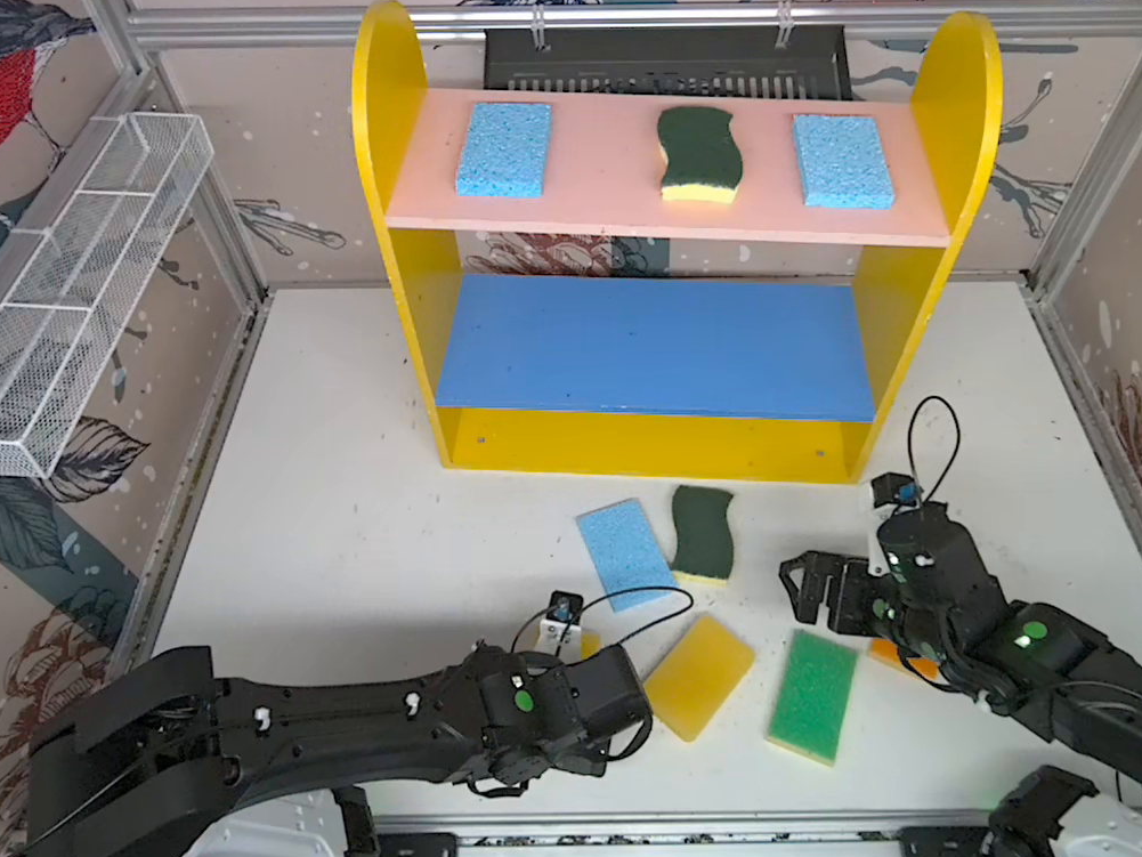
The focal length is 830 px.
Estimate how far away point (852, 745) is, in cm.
82.6
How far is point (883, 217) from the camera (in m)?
0.72
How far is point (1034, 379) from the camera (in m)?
1.13
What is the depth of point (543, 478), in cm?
101.7
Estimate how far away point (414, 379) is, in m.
0.90
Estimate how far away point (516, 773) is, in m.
0.59
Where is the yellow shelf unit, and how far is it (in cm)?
(701, 373), 95.0 cm
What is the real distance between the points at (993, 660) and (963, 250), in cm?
33.1
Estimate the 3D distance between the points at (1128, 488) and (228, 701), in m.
1.07
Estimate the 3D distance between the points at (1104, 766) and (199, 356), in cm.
114.6
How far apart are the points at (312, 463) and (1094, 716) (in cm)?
86.1
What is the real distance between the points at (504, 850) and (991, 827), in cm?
42.9
